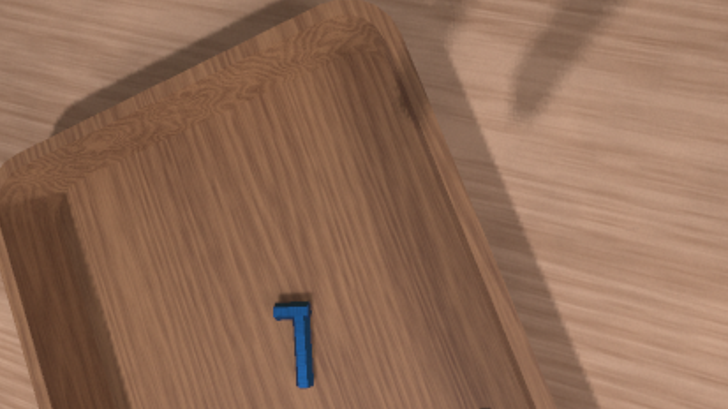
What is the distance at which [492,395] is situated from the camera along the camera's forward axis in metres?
0.207

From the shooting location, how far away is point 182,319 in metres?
0.231

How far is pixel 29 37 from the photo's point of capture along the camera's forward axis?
267 millimetres

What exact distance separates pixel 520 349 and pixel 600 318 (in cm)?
5.7

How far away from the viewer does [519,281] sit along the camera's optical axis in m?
0.214

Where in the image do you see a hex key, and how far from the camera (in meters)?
(302, 337), 0.214 meters

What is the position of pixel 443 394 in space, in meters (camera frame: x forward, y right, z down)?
(0.210, 0.035, 0.086)

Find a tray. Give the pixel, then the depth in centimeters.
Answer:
(200, 267), 23.3 centimeters

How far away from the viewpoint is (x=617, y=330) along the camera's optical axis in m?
0.206

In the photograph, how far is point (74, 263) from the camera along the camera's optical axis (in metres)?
0.244

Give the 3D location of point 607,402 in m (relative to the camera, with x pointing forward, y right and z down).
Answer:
(0.203, 0.103, 0.085)

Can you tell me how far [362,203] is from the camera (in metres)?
0.225

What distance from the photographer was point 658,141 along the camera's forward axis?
21.3 cm
